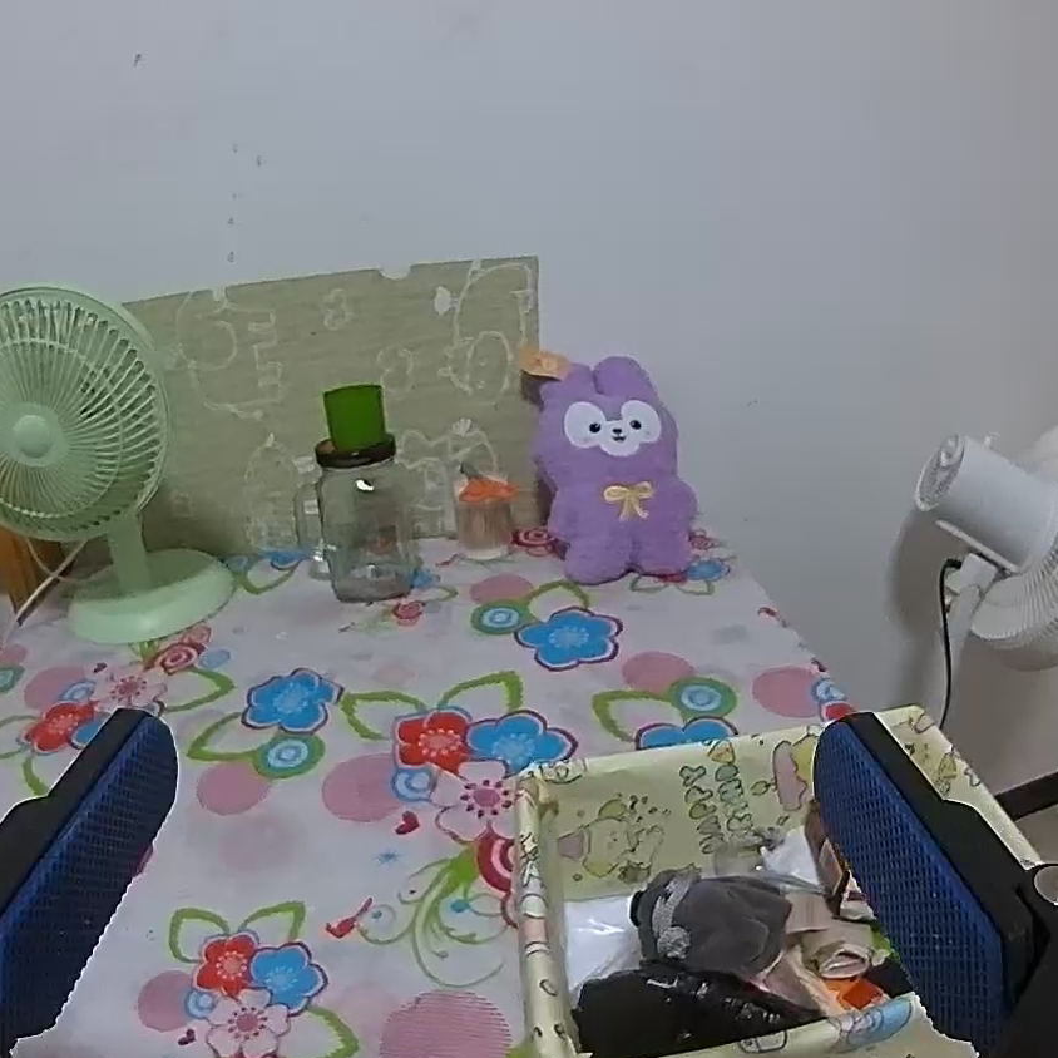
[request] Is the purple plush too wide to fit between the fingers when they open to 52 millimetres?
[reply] yes
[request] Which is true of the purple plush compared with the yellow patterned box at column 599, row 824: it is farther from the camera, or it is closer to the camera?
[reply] farther
